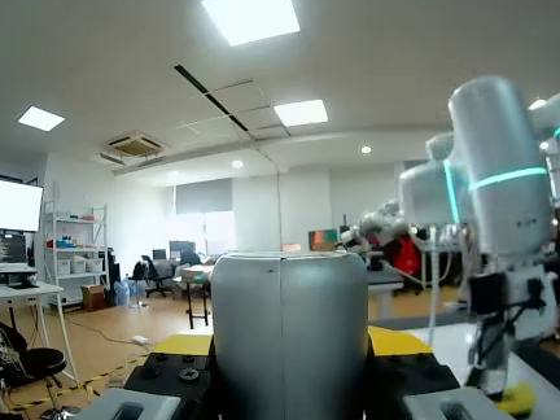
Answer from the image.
**Question:** How far does the camera sit from the spot at pixel [227, 74]? Tell me briefly.
**Answer:** About 242 centimetres from the camera.

**Question:** Assess if the spot at pixel [393, 56] is at a larger distance from the camera than the spot at pixel [75, 326].
**Answer:** No.

**Question:** The spot at pixel [141, 237] vs the spot at pixel [276, 75], which is nearer the lens? Tell me briefly.
**Answer:** The spot at pixel [276, 75] is closer to the camera.

